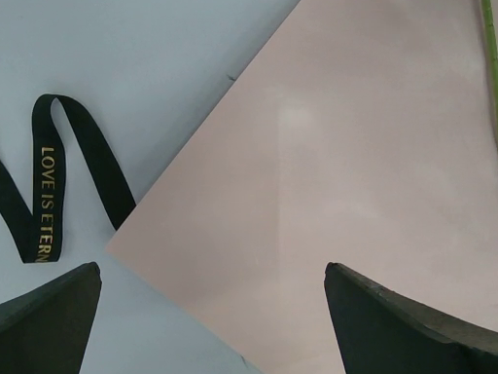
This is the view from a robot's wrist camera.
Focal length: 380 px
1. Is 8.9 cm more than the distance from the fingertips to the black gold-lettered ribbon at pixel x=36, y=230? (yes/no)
no
